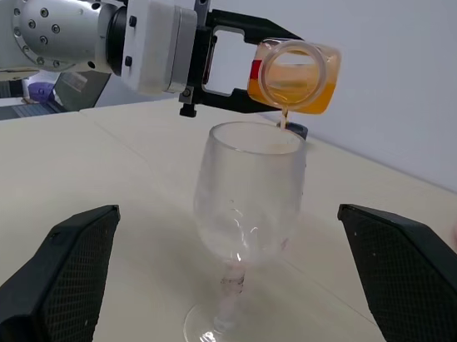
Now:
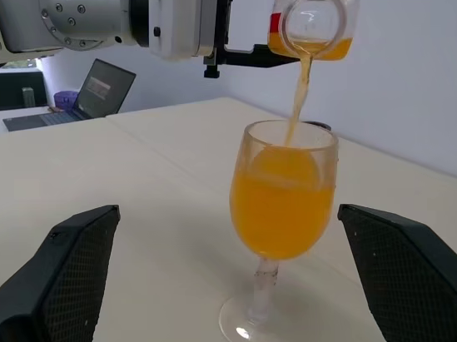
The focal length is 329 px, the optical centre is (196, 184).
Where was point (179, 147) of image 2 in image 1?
[154, 147]
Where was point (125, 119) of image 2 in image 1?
[100, 115]
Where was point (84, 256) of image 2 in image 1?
on the gripper
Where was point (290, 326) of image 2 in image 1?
[255, 335]
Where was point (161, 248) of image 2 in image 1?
[130, 253]
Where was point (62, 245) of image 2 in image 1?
on the gripper
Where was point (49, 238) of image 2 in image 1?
on the gripper
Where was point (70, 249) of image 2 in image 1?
on the gripper
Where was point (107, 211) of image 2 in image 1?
on the gripper
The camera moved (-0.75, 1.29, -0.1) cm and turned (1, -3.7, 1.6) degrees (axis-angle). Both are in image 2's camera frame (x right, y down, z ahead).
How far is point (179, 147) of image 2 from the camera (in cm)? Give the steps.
Same point in image 1: (154, 147)
Lens distortion: small
Corrected for the turn = (154, 147) rotated by (-1, 3.7, -1.6) degrees = (175, 154)
Parallax in y = 154 - 147 = 7 px, too small to triangulate
Depth by eye ≈ 59.2 cm
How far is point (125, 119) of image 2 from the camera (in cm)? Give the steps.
Same point in image 1: (100, 115)
Lens distortion: small
Corrected for the turn = (100, 115) rotated by (-1, 3.7, -1.6) degrees = (121, 124)
Parallax in y = 124 - 119 = 5 px, too small to triangulate
Depth by eye ≈ 70.0 cm
